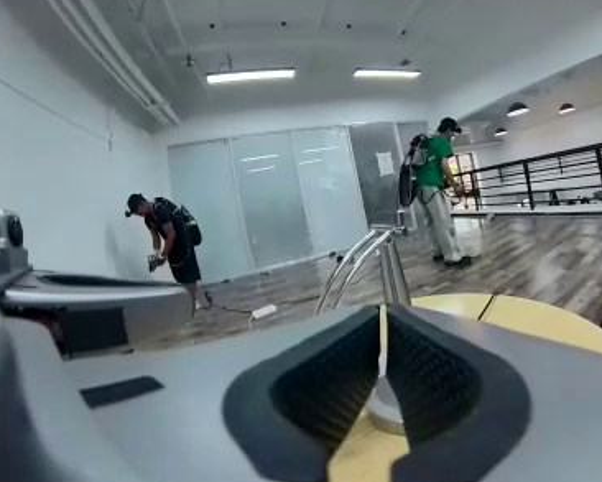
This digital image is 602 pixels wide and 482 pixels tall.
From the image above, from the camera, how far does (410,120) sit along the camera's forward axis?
4678 mm

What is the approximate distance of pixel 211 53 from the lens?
348.7 cm

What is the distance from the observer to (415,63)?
3.989 meters

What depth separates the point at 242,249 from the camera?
4.647m

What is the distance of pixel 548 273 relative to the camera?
1.461 m

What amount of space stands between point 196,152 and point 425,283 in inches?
168.66

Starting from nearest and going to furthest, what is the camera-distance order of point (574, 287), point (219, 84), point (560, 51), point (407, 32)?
1. point (574, 287)
2. point (560, 51)
3. point (407, 32)
4. point (219, 84)

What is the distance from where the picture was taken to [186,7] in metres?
2.498

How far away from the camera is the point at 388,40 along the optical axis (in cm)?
333.3

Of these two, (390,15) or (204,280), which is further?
(204,280)

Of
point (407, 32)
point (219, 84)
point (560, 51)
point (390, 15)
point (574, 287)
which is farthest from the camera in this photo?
point (219, 84)

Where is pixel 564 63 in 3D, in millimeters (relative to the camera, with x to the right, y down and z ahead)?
(3435, -2289, 1490)

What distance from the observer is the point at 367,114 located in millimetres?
4600

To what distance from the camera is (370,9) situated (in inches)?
105.31

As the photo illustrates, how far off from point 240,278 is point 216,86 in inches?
138.75

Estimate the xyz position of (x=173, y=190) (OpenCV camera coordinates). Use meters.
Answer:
(-2.322, -0.820, 4.451)

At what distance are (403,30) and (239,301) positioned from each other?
16.834 feet

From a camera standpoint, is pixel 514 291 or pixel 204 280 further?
pixel 204 280

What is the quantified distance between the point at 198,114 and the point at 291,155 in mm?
1926

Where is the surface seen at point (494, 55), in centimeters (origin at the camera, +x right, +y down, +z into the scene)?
(310.8, -308.7, 251.8)

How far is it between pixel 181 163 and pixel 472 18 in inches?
233.19

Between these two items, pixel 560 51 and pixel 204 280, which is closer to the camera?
pixel 560 51

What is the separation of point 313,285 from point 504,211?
12.933 feet
